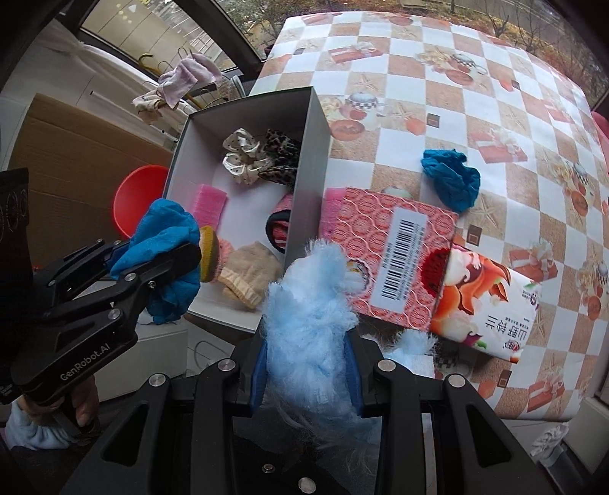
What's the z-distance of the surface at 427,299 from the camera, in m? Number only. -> 0.13
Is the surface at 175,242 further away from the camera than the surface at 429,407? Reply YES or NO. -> YES.
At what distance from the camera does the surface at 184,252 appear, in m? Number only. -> 0.13
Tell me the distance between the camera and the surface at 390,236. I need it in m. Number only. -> 0.14
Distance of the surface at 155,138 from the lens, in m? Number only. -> 1.05
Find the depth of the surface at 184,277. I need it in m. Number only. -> 0.14
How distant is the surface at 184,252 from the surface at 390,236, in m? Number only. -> 0.13
